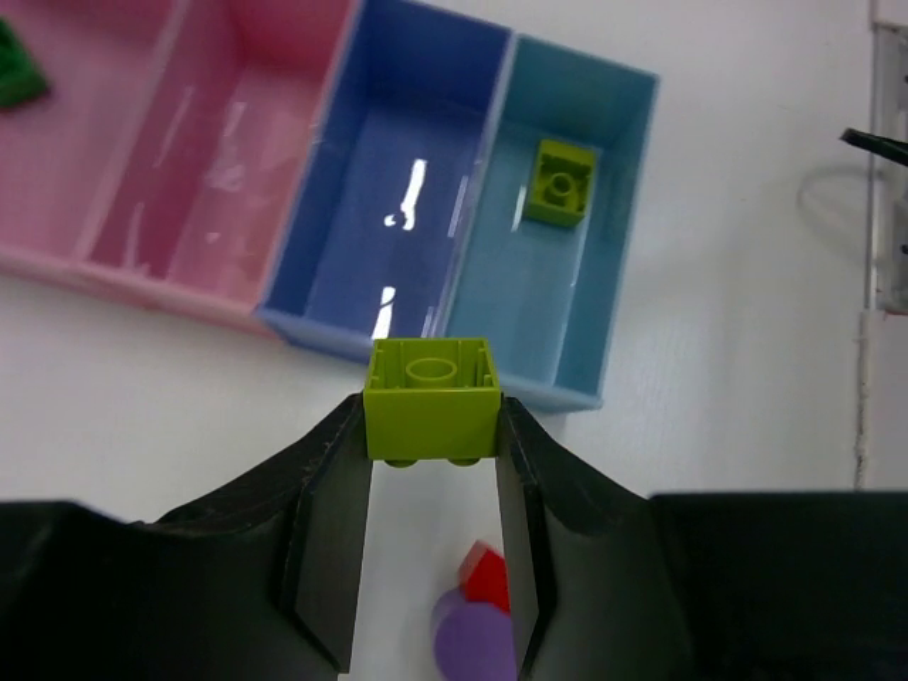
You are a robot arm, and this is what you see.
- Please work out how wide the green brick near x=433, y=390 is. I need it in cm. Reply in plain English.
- The true width of the green brick near x=433, y=390 is 3.1 cm.
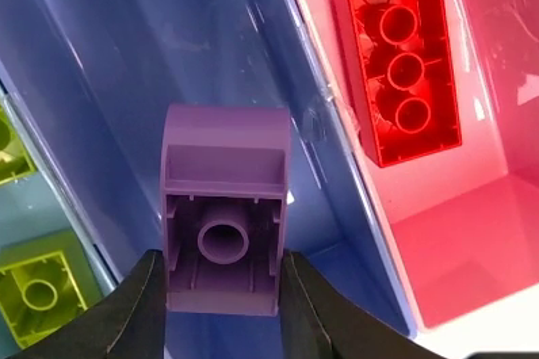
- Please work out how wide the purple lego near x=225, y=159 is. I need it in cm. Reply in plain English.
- The true width of the purple lego near x=225, y=159 is 3.0 cm.
